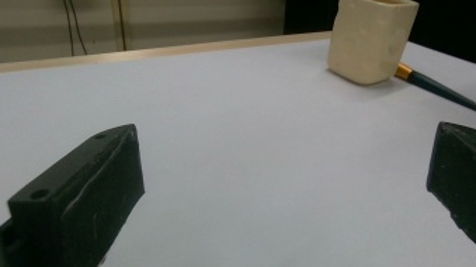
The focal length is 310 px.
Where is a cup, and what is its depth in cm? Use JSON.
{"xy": [369, 38], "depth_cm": 37.5}
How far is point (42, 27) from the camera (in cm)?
122.3
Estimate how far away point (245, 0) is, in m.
1.727
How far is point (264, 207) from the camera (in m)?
0.211
